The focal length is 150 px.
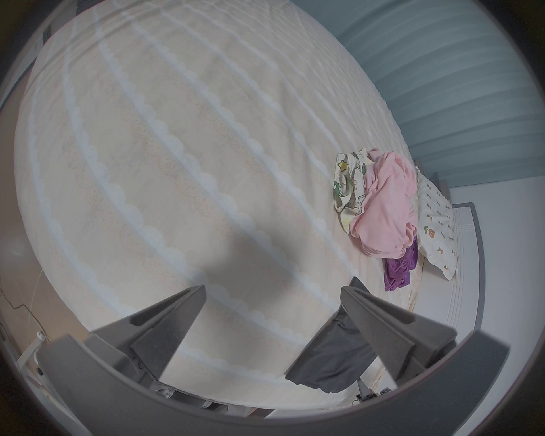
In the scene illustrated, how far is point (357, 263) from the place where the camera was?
0.266 metres

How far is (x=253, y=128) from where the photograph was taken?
175mm

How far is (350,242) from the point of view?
0.257 meters

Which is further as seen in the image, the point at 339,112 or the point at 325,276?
the point at 339,112

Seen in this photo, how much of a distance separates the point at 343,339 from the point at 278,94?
0.444m

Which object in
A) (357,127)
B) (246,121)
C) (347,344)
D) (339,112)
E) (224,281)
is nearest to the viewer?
(224,281)

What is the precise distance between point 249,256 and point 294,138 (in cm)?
18.0

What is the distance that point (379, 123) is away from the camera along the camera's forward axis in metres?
0.444

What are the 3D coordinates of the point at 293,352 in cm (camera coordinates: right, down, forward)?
(3.4, 21.0, 17.8)

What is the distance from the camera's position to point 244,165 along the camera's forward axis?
0.166 m

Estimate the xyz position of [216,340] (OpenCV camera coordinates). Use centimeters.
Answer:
(-6.3, 13.9, 13.1)

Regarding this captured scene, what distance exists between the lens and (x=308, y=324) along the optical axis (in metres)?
0.195

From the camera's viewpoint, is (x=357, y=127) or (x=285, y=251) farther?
(x=357, y=127)

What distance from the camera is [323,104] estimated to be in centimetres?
25.7

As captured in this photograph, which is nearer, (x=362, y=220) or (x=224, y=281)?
(x=224, y=281)

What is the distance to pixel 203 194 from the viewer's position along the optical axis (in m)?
0.142

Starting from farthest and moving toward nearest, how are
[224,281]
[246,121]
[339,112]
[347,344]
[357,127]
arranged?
[357,127]
[339,112]
[347,344]
[246,121]
[224,281]

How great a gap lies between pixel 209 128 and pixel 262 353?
0.294 meters

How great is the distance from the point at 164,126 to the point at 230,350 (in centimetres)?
26.8

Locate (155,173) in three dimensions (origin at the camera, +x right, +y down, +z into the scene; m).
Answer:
(-0.115, -0.044, 0.119)

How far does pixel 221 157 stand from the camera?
0.503 feet

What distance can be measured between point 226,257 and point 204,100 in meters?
0.192

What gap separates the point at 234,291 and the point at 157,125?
0.663ft
